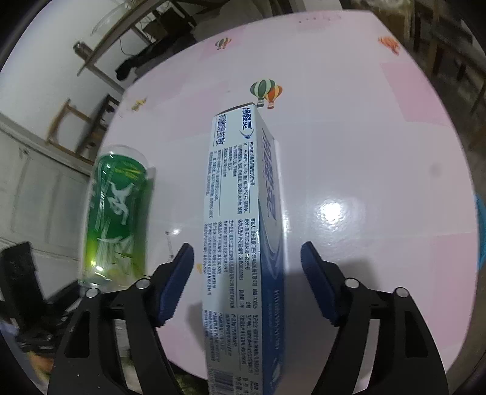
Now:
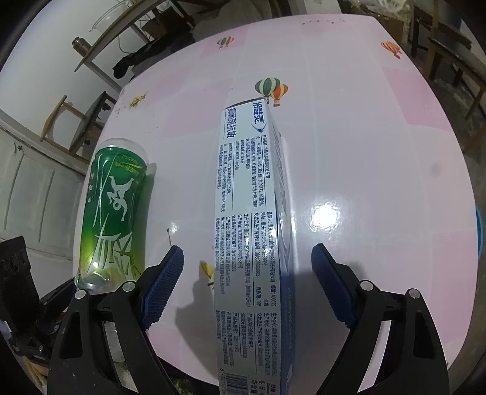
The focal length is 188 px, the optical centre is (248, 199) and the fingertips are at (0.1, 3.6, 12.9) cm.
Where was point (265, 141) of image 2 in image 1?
[251, 148]
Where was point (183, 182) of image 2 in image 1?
[181, 185]
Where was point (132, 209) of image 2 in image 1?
[133, 213]
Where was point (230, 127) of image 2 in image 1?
[220, 134]
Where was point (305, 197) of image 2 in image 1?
[297, 198]
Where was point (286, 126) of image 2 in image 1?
[280, 127]
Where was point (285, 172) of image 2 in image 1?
[277, 174]
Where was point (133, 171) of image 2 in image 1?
[132, 177]
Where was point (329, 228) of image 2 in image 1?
[322, 227]
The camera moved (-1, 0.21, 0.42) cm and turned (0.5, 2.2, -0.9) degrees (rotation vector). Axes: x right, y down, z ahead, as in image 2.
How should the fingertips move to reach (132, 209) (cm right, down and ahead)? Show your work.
Same point in image 1: (133, 213)
Lens distortion: too large to triangulate
Estimated depth: about 15.3 cm
Right of the camera: about -11.0 cm
Down from the camera: about 1.0 cm
Offset = (right, down, depth) - fingertips = (-11.0, 1.0, 15.3) - (0.1, 3.6, 12.9) = (-11.1, -2.6, 2.4) cm
Between the fingers? no
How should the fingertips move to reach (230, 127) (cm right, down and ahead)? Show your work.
Same point in image 1: (220, 134)
Lens distortion: too large to triangulate
Estimated depth: about 12.5 cm
Right of the camera: about -1.3 cm
Down from the camera: about -5.1 cm
Offset = (right, down, depth) - fingertips = (-1.3, -5.1, 12.5) - (0.1, 3.6, 12.9) = (-1.4, -8.7, -0.4) cm
Between the fingers? no
